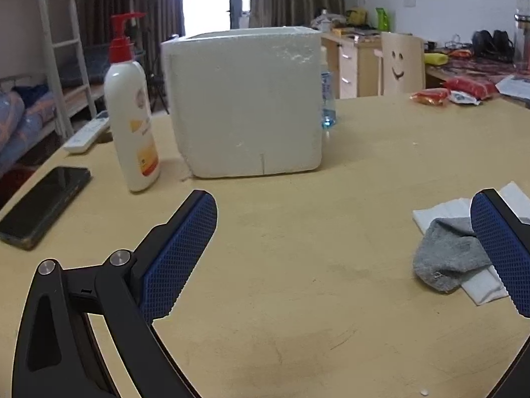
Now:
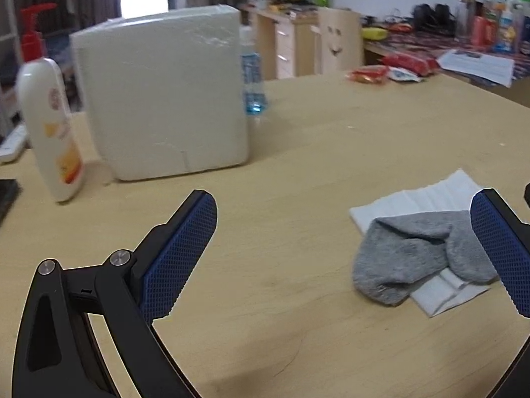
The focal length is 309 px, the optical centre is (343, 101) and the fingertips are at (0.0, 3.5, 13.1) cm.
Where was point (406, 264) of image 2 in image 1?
[460, 257]
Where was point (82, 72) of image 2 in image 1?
[171, 77]
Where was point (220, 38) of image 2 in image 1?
[303, 55]
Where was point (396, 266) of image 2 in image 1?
[452, 257]
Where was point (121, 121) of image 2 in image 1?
[205, 124]
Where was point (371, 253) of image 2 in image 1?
[430, 247]
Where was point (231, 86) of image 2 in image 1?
[312, 100]
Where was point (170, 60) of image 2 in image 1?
[257, 72]
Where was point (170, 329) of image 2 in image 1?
[230, 307]
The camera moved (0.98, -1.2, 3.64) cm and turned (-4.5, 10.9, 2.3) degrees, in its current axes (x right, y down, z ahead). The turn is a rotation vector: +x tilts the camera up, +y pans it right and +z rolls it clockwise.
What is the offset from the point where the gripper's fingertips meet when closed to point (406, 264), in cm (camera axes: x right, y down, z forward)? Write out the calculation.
In image 1: (460, 257)
Lens distortion: too large to triangulate
Depth ≈ 18.1 cm
Right of the camera ≈ 4.2 cm
Down from the camera ≈ 10.7 cm
From the fingertips = (right, down, depth) − fingertips = (4.2, 10.7, 18.1) − (0.0, 3.5, 13.1) = (4.2, 7.2, 5.0) cm
Between the fingers? no
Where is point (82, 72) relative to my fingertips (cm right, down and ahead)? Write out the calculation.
In image 1: (171, 77)
Lens distortion: too large to triangulate
Depth ≈ 20.9 cm
Right of the camera ≈ -24.1 cm
Down from the camera ≈ -2.7 cm
From the fingertips = (right, down, depth) − fingertips = (-24.1, -2.7, 20.9) − (0.0, 3.5, 13.1) = (-24.1, -6.2, 7.8) cm
Between the fingers? no
